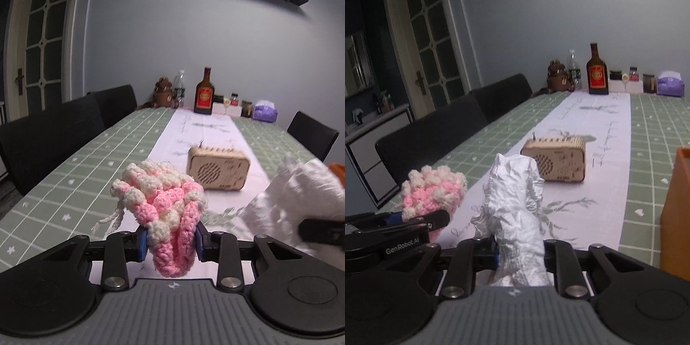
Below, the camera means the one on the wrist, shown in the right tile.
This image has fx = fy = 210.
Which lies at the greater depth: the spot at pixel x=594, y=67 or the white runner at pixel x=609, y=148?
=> The spot at pixel x=594, y=67.
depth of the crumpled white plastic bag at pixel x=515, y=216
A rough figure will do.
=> Approximately 0.11 metres.
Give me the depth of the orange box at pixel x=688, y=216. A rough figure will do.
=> Approximately 0.14 metres.
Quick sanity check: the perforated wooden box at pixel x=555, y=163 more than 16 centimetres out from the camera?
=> Yes.
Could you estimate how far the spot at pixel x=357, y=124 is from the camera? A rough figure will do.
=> Approximately 1.74 metres.
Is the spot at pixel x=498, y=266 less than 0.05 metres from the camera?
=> No.
